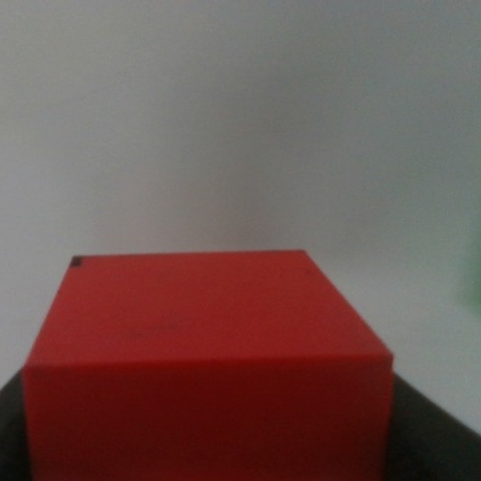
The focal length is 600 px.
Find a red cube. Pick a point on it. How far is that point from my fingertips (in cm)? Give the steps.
Where the fingertips would meet: pixel (203, 388), depth ≈ 11.9 cm
Red cube: pixel (205, 361), depth ≈ 8.5 cm
Forward = object depth − fingertip depth = 8.5 − 11.9 = -3.4 cm
Right of the fingertips ≈ -0.1 cm
Down from the fingertips ≈ -1.2 cm
Distance = √(forward² + right² + down²) = √((-3.4)² + (-0.1)² + (-1.2)²) = 3.6 cm
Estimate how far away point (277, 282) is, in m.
0.117
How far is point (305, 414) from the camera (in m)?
0.088
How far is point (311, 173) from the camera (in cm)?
17.5
